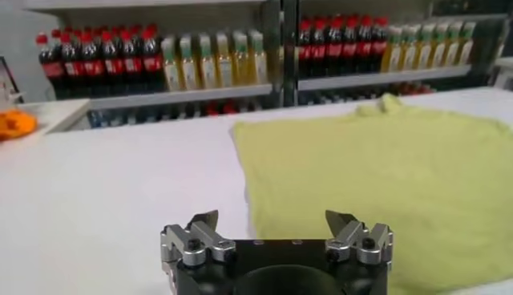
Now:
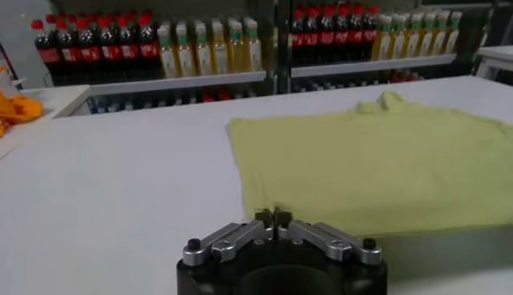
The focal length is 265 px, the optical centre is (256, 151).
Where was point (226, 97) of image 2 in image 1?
[231, 110]
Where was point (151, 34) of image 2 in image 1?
[155, 47]
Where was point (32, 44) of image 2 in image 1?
[36, 58]
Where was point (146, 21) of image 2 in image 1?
[150, 35]
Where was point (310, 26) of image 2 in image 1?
[317, 37]
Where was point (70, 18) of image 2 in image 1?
[75, 33]
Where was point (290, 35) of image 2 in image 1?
[297, 48]
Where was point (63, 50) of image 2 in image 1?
[66, 64]
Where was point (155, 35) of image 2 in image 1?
[159, 49]
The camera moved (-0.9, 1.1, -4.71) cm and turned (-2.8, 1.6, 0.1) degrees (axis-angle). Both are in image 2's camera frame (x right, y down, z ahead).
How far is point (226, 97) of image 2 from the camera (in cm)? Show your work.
In image 1: (231, 110)
Lens distortion: small
Without the rotation = (231, 110) rotated by (2.8, -1.6, -0.1) degrees = (223, 97)
Parallax in x = 223 − 226 = -3 px, too small to triangulate
Depth by eye ≈ 122.0 cm
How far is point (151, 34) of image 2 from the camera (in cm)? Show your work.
In image 1: (155, 47)
Lens distortion: small
Without the rotation = (155, 47) rotated by (2.8, -1.6, -0.1) degrees = (144, 31)
Parallax in x = 144 − 151 = -7 px, too small to triangulate
Depth by eye ≈ 101.8 cm
